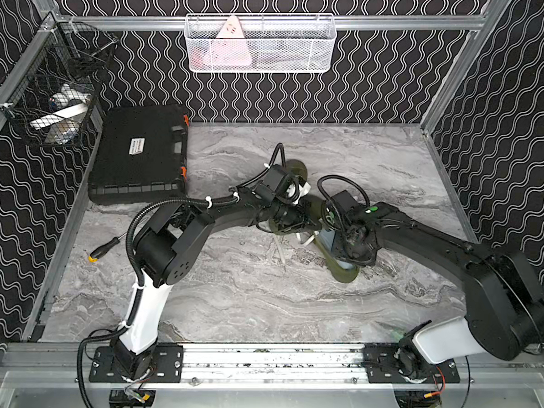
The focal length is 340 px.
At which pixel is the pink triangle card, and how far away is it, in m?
(230, 49), 0.884 m
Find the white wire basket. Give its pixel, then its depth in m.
(209, 52), 0.895 m
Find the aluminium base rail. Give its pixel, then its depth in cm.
(336, 363), 77.1 cm
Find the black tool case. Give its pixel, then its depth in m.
(142, 154), 1.049 m
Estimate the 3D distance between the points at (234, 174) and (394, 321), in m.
0.595
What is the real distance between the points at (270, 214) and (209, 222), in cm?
23.9
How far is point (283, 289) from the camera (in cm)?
86.5
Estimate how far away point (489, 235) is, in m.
0.941
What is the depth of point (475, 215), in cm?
100.8
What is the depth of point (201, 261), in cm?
91.6
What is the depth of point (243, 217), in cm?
68.8
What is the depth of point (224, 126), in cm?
123.0
